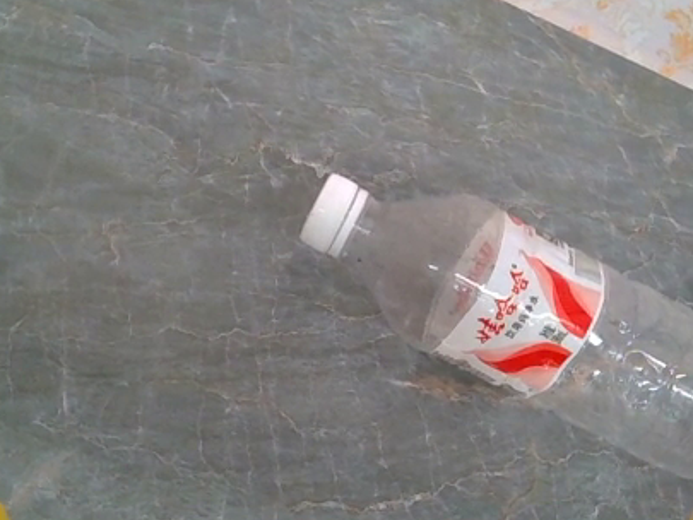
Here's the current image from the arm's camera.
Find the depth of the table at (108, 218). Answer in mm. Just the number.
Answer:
290
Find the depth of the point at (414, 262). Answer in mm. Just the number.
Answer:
266
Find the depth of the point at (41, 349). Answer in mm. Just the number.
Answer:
251
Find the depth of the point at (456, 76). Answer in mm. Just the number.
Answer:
417
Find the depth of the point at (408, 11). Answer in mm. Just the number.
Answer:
438
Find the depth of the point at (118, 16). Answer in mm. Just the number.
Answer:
356
